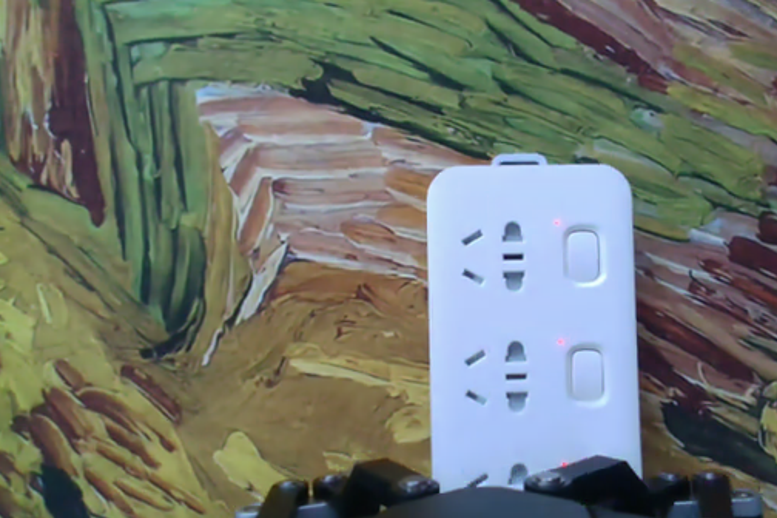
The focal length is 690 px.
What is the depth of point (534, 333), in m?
0.242
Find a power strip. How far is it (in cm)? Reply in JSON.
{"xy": [535, 378], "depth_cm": 24.2}
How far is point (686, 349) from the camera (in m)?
0.274
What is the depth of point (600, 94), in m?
0.276
